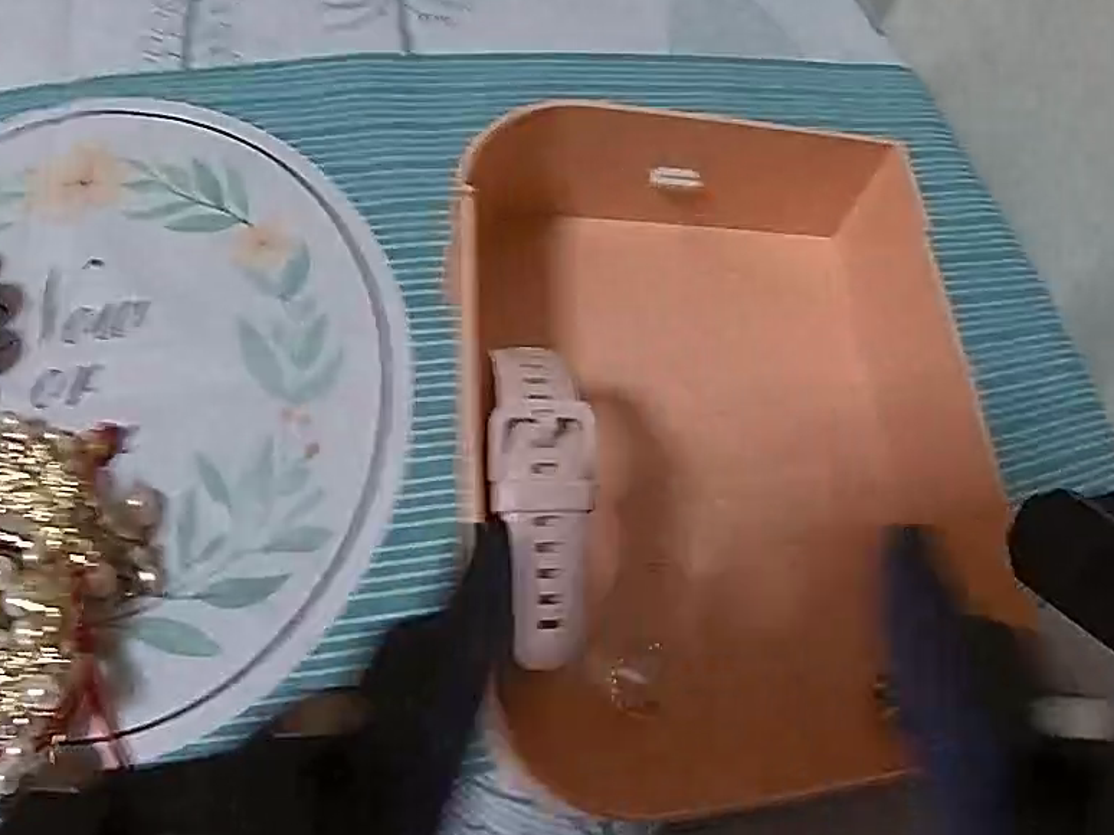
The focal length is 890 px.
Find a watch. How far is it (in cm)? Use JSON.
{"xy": [541, 485], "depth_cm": 16.5}
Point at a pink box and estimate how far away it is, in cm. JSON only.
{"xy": [918, 271], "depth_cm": 24.9}
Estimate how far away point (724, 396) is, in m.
0.254
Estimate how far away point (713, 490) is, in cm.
23.7
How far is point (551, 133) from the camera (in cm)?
23.6
